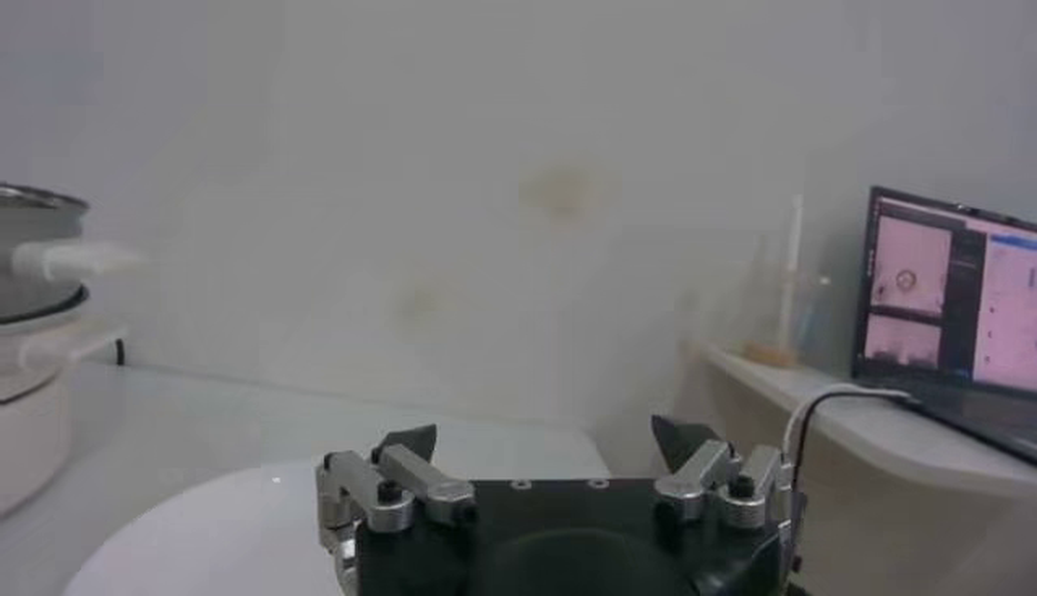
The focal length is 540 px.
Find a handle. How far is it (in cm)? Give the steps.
Pixel: (59, 347)
Edge pixels: (19, 359), (124, 328)
Span in the image = sqrt((124 - 19)^2 + (359 - 328)^2) = 109 px
Physical span: about 7.6 cm
Depth = focal length * physical span / span in the image = 540 * 7.6 / 109 = 37.7 cm
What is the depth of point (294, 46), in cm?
63.7
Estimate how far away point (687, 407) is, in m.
0.777
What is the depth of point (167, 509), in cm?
38.4
